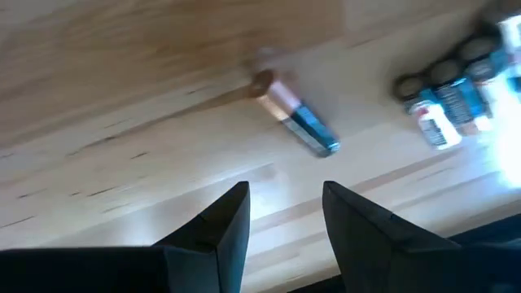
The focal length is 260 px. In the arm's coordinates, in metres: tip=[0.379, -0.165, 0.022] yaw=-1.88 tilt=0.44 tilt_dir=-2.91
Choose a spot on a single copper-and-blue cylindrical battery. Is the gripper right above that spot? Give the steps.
Single copper-and-blue cylindrical battery: at (298, 126)
Going straight down, the gripper lands at: (273, 145)
Error right in the picture ≈ 0.008 m
Error up in the picture ≈ 0.017 m
Picture right, in the arm's axes = (cos(yaw), sin(yaw)) = (cos(-1.88), sin(-1.88)) = (-0.304, -0.953)
Picture up, in the arm's axes = (-sin(yaw), cos(yaw)) = (0.953, -0.304)
Move = error right × picture right + error up × picture up = 0.008 × (-0.304, -0.953) + 0.017 × (0.953, -0.304) = (0.014, -0.013) m
Target = tip + move = (0.379, -0.165) + (0.014, -0.013) = (0.393, -0.178) m
Length of the move = √(0.014² + (-0.013)²) = 0.019 m
Lined up (within 0.02 m)? 0.019 < 0.02, so yes
